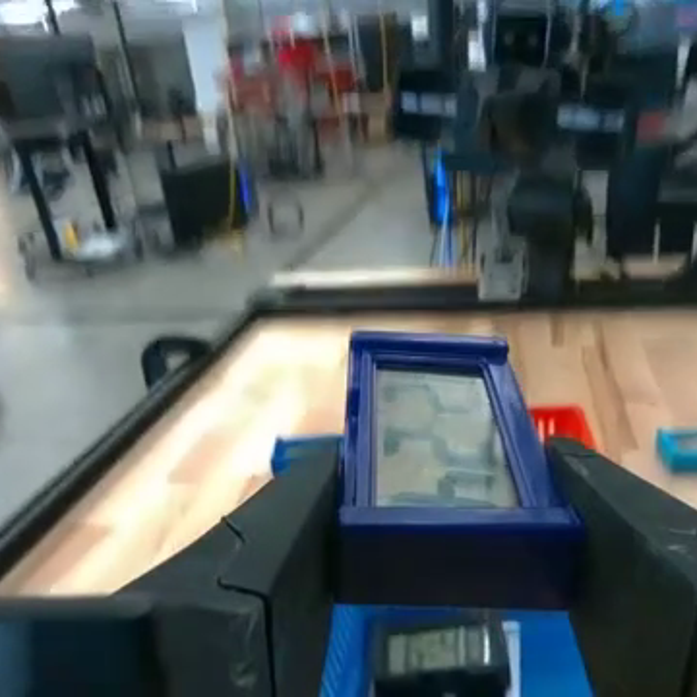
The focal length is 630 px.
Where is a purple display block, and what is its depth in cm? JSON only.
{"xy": [457, 515], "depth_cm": 8.6}
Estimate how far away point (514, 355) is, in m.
0.630
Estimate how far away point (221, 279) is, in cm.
373.3
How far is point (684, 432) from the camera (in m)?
0.455
